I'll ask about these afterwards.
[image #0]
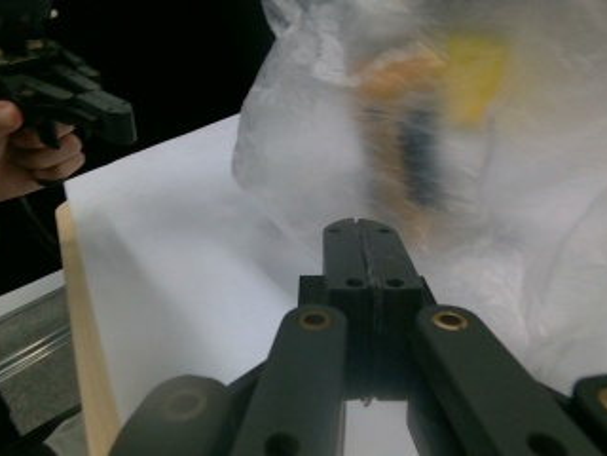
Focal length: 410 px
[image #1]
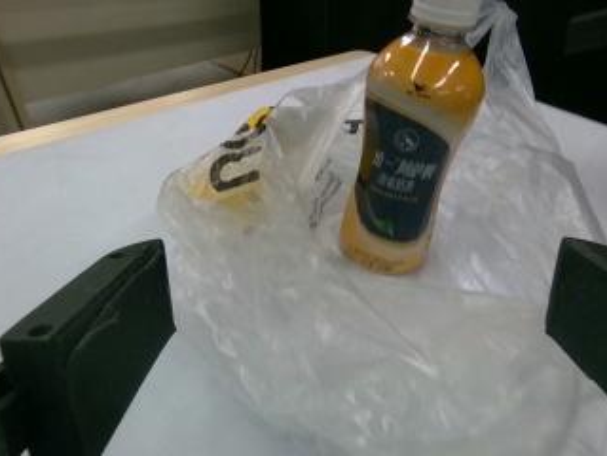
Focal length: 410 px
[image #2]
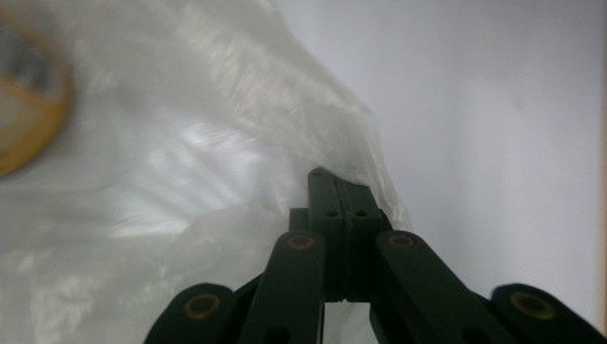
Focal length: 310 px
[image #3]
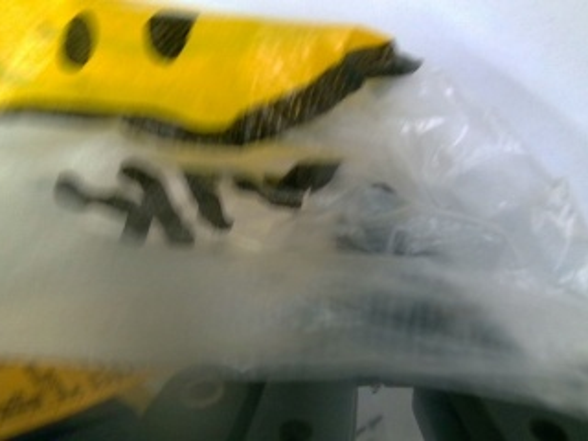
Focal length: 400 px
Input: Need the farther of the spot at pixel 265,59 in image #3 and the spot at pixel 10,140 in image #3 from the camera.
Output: spot at pixel 10,140 in image #3
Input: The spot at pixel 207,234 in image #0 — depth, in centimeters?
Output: 38.7
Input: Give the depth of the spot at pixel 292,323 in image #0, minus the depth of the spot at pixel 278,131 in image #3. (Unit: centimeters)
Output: -3.9
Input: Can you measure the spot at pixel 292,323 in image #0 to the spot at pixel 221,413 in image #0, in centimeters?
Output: 2.1
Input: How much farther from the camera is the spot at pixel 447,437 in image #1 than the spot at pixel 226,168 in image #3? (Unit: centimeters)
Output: 8.3
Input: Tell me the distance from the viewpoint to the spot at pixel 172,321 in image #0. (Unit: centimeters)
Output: 30.5
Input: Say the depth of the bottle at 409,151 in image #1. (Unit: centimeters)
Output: 21.0
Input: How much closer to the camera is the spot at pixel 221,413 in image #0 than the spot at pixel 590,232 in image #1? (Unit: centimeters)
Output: 27.1
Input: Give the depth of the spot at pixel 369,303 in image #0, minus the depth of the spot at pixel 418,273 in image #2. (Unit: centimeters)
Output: 2.0
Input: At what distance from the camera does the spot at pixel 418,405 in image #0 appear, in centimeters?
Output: 7.0
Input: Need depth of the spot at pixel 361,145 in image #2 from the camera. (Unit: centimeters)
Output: 10.9
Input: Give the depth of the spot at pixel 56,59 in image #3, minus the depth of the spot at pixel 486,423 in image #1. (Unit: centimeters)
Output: -7.3
